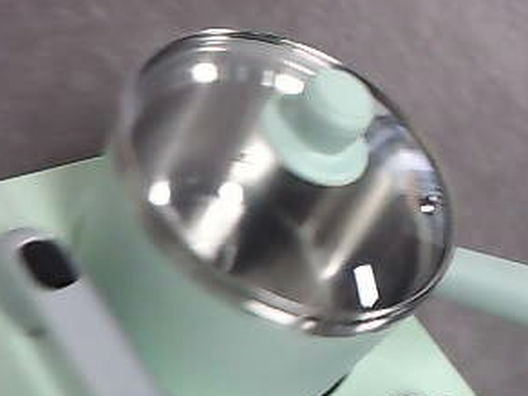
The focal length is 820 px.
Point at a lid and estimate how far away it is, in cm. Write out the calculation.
Position in the image: (277, 178)
Endpoints: (142, 70), (424, 296)
Size in pixels = √((424 − 142)² + (296 − 70)²) = 361 px
Physical size ≈ 15.2 cm
Depth = focal length × physical size ÷ size in pixels = 820 × 15.2 ÷ 361 = 34.5 cm
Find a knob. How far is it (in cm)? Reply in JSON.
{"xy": [326, 131], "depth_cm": 32.5}
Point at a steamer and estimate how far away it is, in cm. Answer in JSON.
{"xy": [216, 333], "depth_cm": 31.9}
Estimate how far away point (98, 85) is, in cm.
53.8
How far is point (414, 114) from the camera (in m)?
0.668
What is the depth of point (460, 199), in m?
0.632
